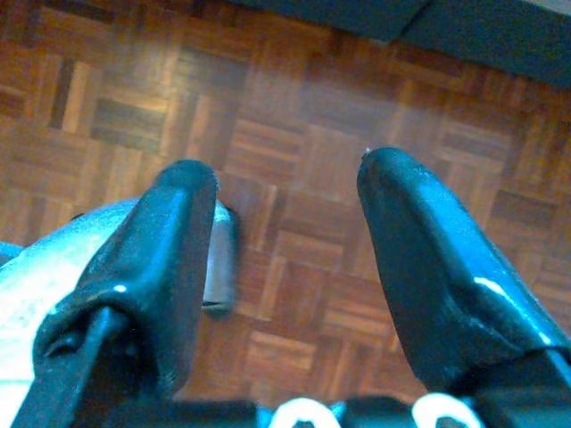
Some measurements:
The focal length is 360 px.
### Estimate the camera's range to pixel 82,101. Roughly is fine.
67 centimetres

### Which one is less deep in the scene, pixel 44,20 or pixel 415,188?
pixel 415,188

### Could you estimate how far pixel 302,265 is from the camera? Roughly is fine.
72 centimetres

